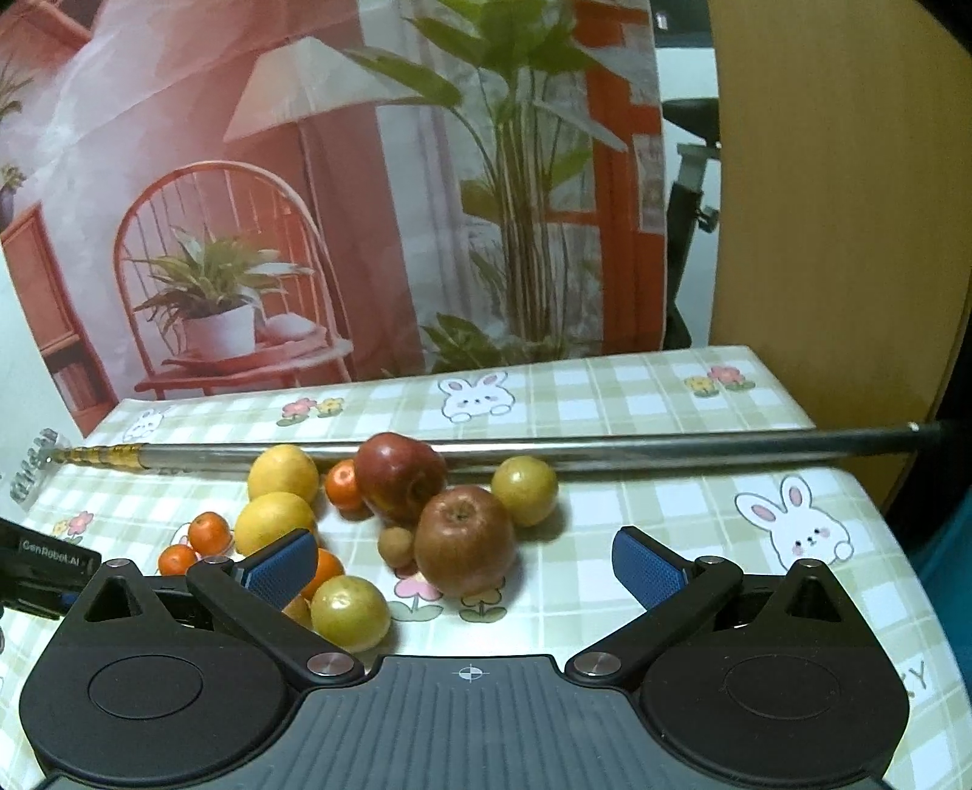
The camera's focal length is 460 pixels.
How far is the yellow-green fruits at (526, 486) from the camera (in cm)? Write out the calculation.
Physical size ≈ 4.9 cm
Opposite edges: (507, 459), (548, 517)
Size in the image = sqrt((548 - 507)^2 + (517 - 459)^2) = 71 px
Distance from the camera = focal length * physical size / size in the image = 460 * 4.9 / 71 = 31.7 cm
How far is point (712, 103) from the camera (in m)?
0.58
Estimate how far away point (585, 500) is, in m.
0.33
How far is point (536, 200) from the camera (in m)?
0.57
